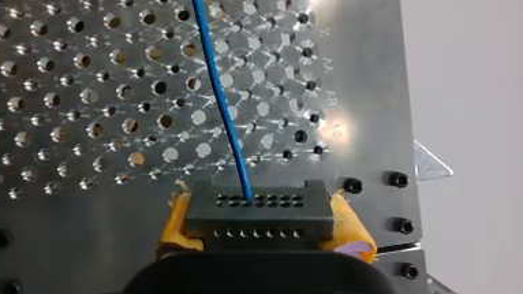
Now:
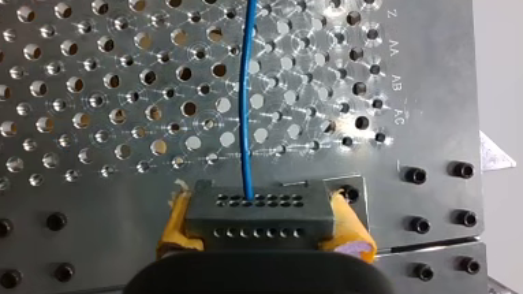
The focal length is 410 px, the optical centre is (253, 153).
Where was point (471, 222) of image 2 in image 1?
[408, 229]
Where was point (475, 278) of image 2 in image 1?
[414, 282]
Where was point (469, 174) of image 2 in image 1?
[403, 183]
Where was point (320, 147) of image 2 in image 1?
[262, 160]
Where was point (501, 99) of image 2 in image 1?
[436, 110]
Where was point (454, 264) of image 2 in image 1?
[393, 270]
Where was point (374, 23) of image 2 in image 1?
[309, 42]
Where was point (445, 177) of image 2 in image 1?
[382, 186]
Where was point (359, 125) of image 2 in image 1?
[299, 138]
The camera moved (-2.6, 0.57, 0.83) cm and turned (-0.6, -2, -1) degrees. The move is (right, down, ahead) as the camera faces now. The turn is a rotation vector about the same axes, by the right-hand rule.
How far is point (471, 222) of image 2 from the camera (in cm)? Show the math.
Same point in image 1: (408, 229)
Lens distortion: small
With the camera's turn undone = (408, 229) rotated by (0.6, 2, 1) degrees = (423, 228)
Parallax in x = 423 - 471 = -48 px
Pixels from centre = 423 - 253 = 170 px
Depth = (focal length · move right - pixels from centre · move ahead) / parallax = (410 · (-2.6) - 170 · 0.83) / (-48) = (-1066 - 141.1) / (-48) = -1207.1 / (-48) = 25.1 cm
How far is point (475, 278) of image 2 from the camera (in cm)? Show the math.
Same point in image 1: (414, 282)
Lens distortion: small
With the camera's turn undone = (414, 282) rotated by (0.6, 2, 1) degrees = (428, 282)
Parallax in x = 428 - 475 = -47 px
Pixels from centre = 428 - 253 = 175 px
Depth = (focal length · move right - pixels from centre · move ahead) / parallax = (410 · (-2.6) - 175 · 0.83) / (-47) = (-1066 - 145.25) / (-47) = -1211.25 / (-47) = 25.8 cm
